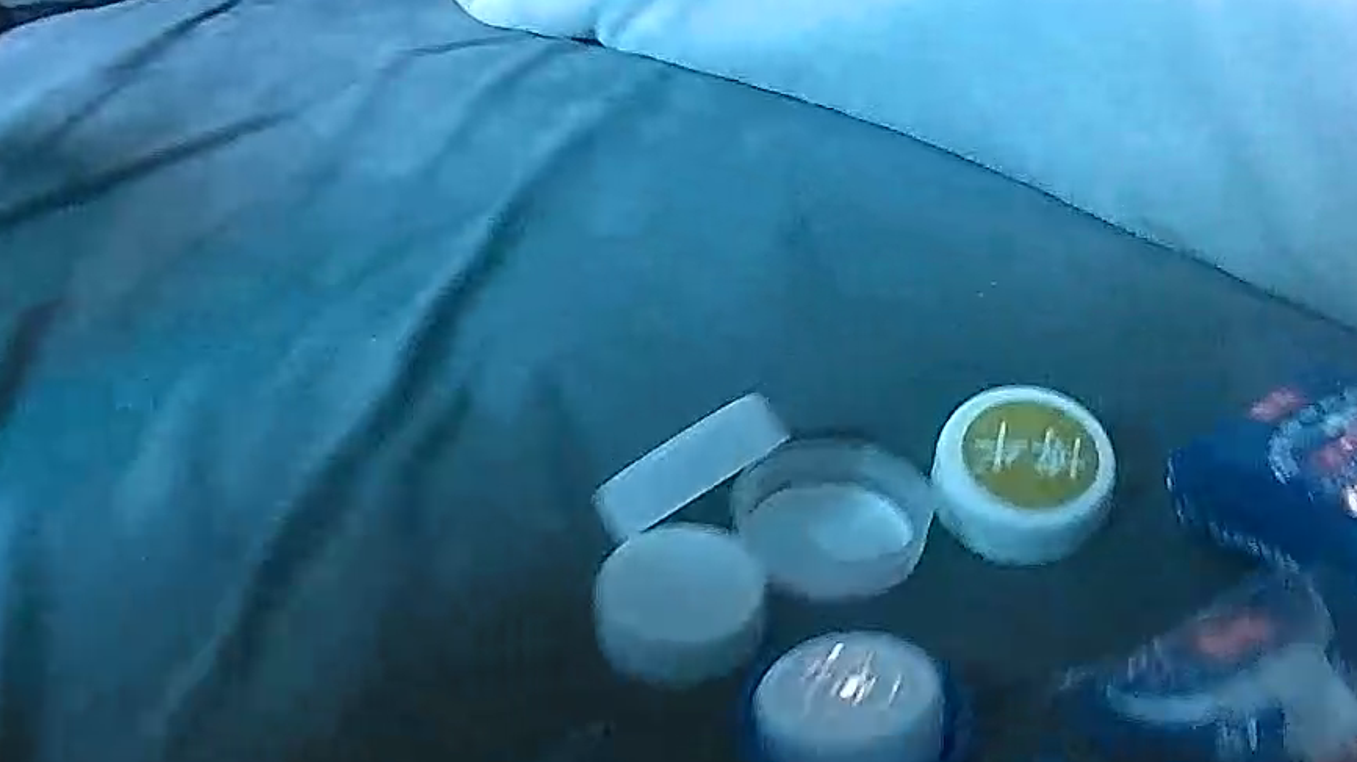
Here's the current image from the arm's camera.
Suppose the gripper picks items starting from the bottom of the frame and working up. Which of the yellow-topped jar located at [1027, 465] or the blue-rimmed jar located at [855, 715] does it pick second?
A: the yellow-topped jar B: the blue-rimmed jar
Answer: A: the yellow-topped jar
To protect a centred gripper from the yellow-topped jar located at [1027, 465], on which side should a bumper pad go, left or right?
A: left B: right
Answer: B: right
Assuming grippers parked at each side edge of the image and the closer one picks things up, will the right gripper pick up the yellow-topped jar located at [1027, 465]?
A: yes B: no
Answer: A: yes
